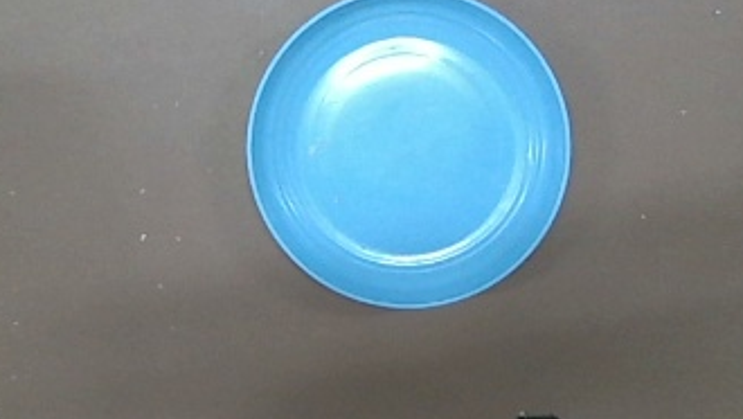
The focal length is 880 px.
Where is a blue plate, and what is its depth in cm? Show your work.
Position in the image: (410, 116)
Opposite edges: (248, 147), (568, 147)
Apparent span = 568 - 248 = 320 px
Actual span ≈ 19.8 cm
Depth = focal length × actual span / apparent span = 880 × 19.8 / 320 = 54.5 cm
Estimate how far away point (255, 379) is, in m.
0.57
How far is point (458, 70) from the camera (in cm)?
54.9
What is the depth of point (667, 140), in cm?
55.6
